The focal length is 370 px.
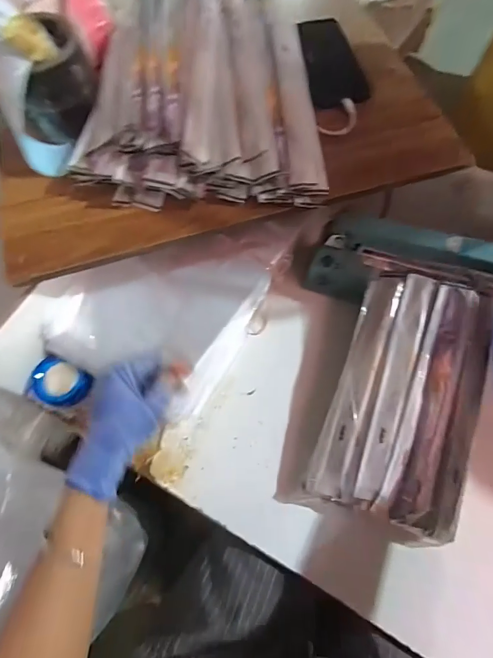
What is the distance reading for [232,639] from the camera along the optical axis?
393 mm

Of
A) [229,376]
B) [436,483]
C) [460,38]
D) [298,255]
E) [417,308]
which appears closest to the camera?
[436,483]

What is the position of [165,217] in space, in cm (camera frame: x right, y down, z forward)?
(-9.2, -12.7, 41.8)

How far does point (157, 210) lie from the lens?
16.58 inches

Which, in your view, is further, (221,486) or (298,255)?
(298,255)

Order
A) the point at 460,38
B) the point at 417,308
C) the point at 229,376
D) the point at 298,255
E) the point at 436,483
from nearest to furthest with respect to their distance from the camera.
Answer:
the point at 436,483, the point at 417,308, the point at 229,376, the point at 298,255, the point at 460,38

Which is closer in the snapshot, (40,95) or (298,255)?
(40,95)

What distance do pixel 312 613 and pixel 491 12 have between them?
2.304m

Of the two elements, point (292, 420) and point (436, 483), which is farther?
point (292, 420)

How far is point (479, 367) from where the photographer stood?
40.9cm

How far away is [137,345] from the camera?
46.8 centimetres

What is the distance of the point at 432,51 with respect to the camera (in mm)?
1833

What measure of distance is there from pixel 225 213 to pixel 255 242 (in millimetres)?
103

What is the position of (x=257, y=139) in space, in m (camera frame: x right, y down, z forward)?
(0.012, -0.207, 0.402)

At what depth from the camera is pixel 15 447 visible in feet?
1.951

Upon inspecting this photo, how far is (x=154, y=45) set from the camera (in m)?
0.414

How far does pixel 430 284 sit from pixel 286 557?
36.3 cm

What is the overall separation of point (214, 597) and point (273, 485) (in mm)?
139

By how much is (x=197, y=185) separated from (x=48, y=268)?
183 mm

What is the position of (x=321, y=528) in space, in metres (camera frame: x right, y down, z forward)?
(0.088, 0.233, 0.432)

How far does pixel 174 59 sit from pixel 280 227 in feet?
0.741

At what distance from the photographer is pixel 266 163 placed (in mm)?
399

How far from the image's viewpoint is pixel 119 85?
41.9 cm
